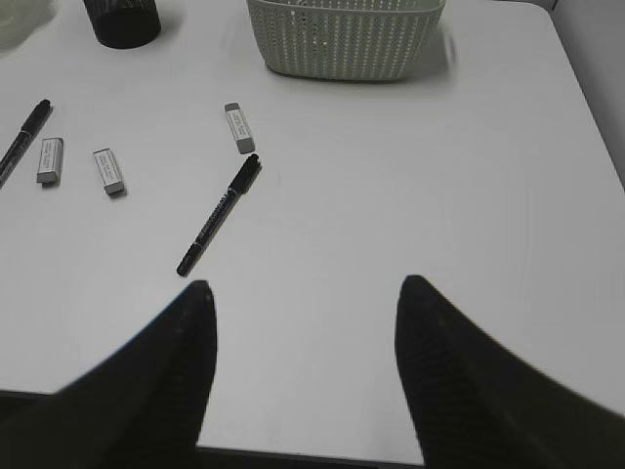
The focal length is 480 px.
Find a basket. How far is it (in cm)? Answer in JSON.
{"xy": [342, 40], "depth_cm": 46.7}
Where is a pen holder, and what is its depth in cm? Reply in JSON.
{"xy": [122, 20], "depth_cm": 51.4}
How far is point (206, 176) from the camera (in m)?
0.428
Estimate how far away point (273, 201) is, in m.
0.413
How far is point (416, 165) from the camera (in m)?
0.442
